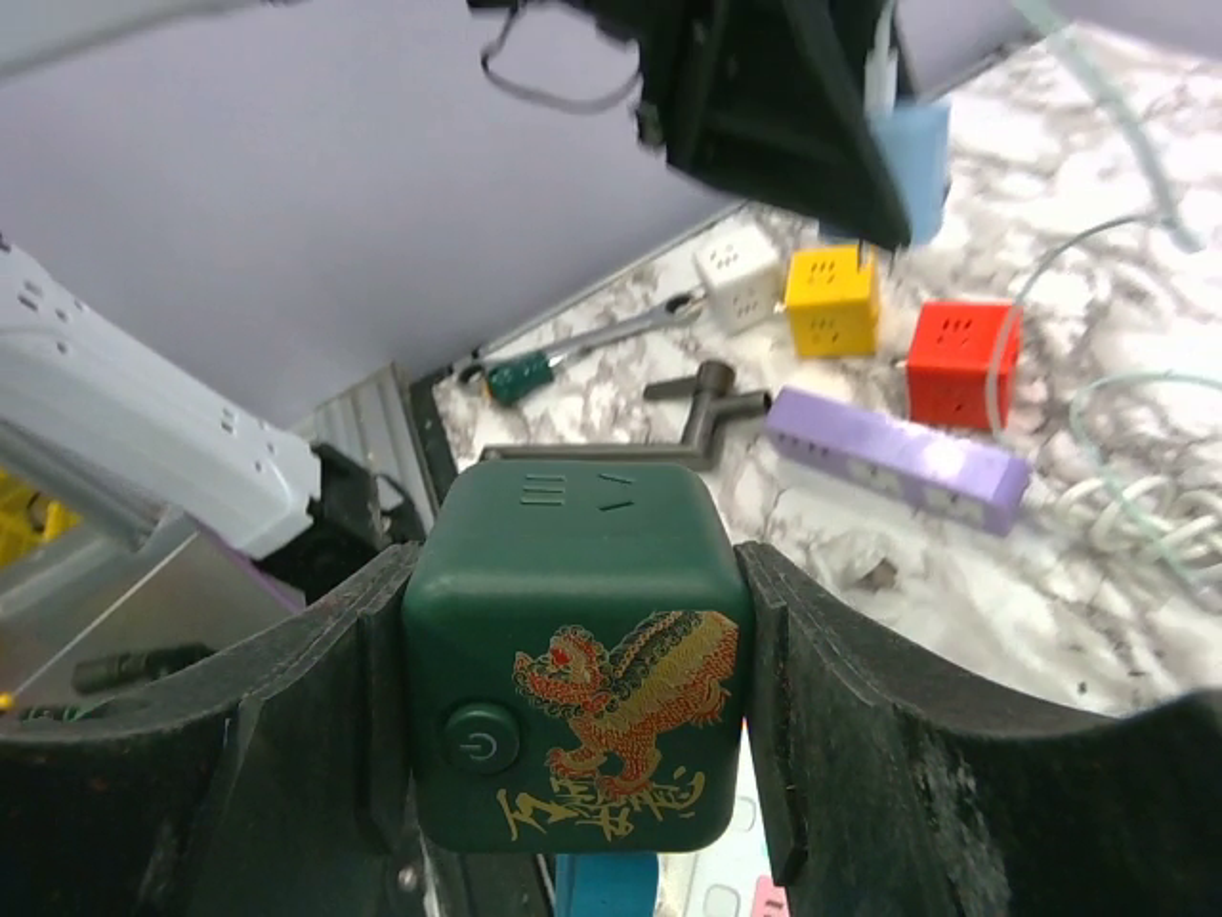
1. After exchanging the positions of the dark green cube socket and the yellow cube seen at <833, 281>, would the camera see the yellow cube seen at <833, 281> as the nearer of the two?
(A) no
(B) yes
B
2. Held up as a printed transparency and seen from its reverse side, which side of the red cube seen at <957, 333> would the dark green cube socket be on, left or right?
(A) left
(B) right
B
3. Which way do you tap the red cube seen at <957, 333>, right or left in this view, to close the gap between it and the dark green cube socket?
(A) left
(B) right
A
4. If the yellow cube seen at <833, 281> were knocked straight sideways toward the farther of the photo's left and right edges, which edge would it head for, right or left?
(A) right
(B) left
B
